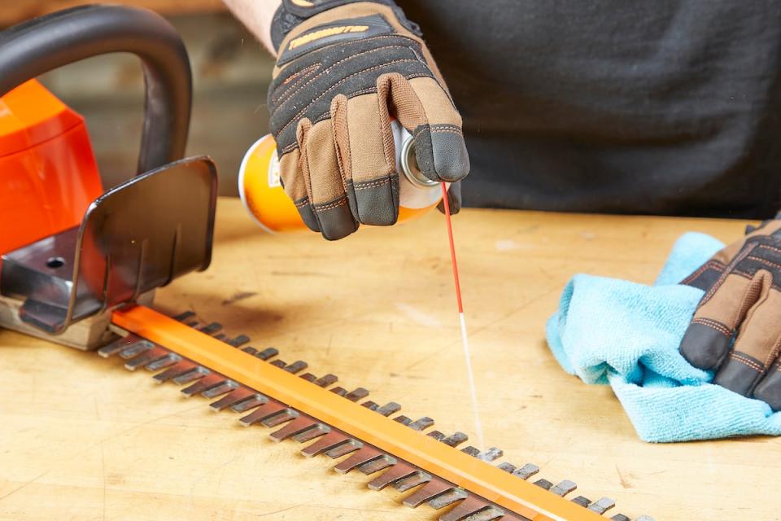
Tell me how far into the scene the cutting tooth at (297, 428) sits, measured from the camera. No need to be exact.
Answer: I'd estimate 87 centimeters.
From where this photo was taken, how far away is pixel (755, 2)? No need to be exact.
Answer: It's 110 centimeters away.
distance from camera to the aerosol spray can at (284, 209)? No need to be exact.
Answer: Roughly 96 centimeters from the viewpoint.
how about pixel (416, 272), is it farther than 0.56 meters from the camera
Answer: Yep.
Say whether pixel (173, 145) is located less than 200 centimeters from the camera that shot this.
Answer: Yep.
